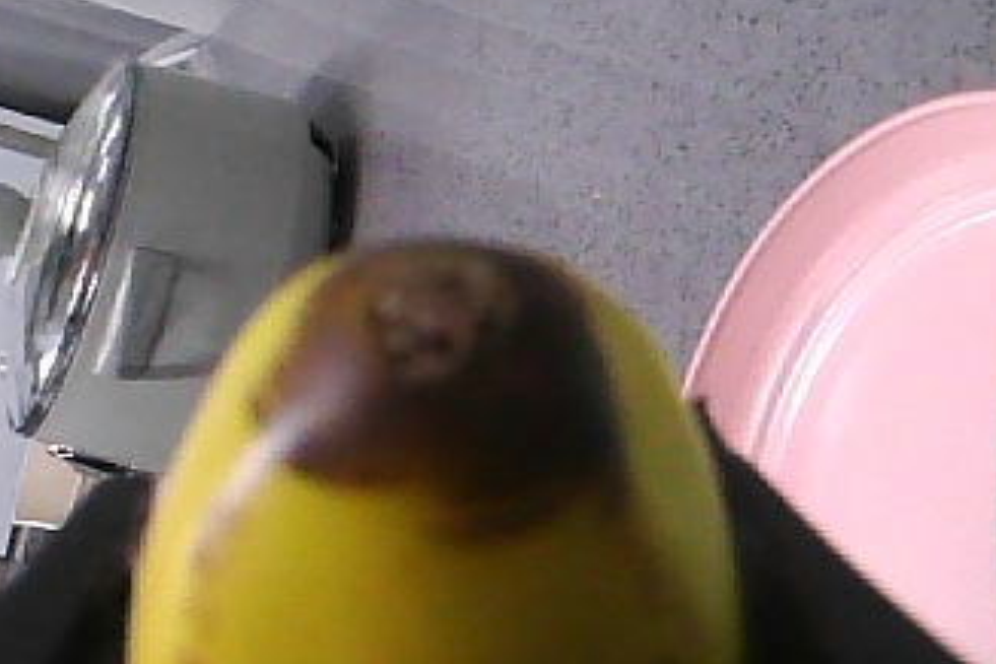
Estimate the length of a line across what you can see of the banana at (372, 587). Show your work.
True size ≈ 3.1 cm
Endpoints: (135, 587), (732, 587)
Size in pixels = 732 - 135 = 597 px
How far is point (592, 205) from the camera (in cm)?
58.6
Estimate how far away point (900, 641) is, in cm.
8.1
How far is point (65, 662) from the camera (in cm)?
8.4
